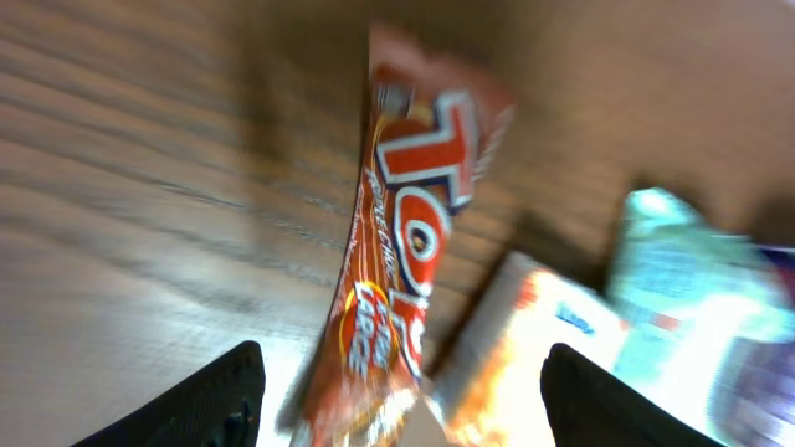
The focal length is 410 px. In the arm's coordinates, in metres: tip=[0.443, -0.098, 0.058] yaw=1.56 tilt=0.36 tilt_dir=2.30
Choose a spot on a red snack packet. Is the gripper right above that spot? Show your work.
Red snack packet: at (440, 106)
Where the gripper would land: (357, 285)
Gap right in the picture: about 0.022 m
Gap up in the picture: about 0.061 m
Picture right, in the arm's axes = (cos(yaw), sin(yaw)) = (cos(1.56), sin(1.56)) = (0.011, 1.000)
Picture up, in the arm's axes = (-sin(yaw), cos(yaw)) = (-1.000, 0.011)
Move = gap right * picture right + gap up * picture up = 0.022 * (0.011, 1.000) + 0.061 * (-1.000, 0.011) = (-0.061, 0.023) m
New position = tip + move = (0.443, -0.098) + (-0.061, 0.023) = (0.382, -0.075) m
Length of the move = sqrt((-0.061)^2 + 0.023^2) = 0.065 m
Lined up (within 0.02 m)? 0.065 >= 0.02, so no
